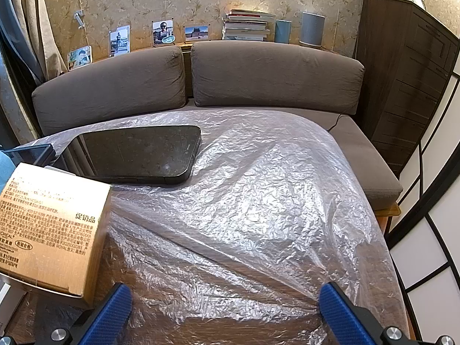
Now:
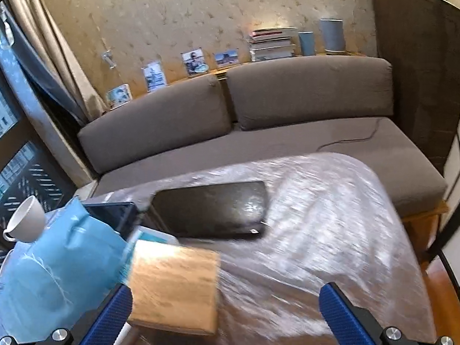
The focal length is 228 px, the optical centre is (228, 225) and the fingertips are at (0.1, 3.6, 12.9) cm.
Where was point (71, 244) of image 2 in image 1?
out of view
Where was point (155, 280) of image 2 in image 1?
[20, 211]
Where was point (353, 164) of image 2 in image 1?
[308, 125]
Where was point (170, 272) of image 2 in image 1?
[41, 201]
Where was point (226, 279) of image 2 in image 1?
[127, 232]
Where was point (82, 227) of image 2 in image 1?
out of view
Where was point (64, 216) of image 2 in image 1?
out of view
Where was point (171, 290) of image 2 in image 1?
[37, 226]
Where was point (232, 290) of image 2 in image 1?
[133, 248]
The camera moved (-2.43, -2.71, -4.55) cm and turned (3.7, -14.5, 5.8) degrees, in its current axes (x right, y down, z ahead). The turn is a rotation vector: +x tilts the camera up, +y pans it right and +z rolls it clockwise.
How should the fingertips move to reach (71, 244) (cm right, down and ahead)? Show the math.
Match in image 1: out of view, so can't triangulate
Depth ≈ 15.2 cm
Right of the camera ≈ -12.7 cm
Down from the camera ≈ 1.5 cm
From the fingertips = (right, down, depth) - fingertips = (-12.7, 1.5, 15.2) - (0.1, 3.6, 12.9) = (-12.8, -2.1, 2.3) cm
Between the fingers? no
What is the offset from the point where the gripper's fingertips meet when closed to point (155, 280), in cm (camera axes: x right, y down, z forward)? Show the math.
Match in image 1: (20, 211)
Lens distortion: too large to triangulate
Depth ≈ 13.7 cm
Right of the camera ≈ -4.6 cm
Down from the camera ≈ 3.5 cm
From the fingertips = (right, down, depth) - fingertips = (-4.6, 3.5, 13.7) - (0.1, 3.6, 12.9) = (-4.7, -0.1, 0.8) cm
Between the fingers? maybe
